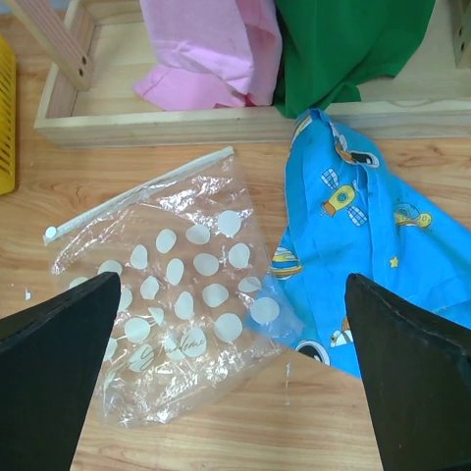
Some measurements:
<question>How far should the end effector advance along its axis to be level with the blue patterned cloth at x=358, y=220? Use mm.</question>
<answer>180 millimeters.</answer>
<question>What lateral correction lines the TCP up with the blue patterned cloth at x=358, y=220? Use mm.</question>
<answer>Right by 120 millimeters.</answer>
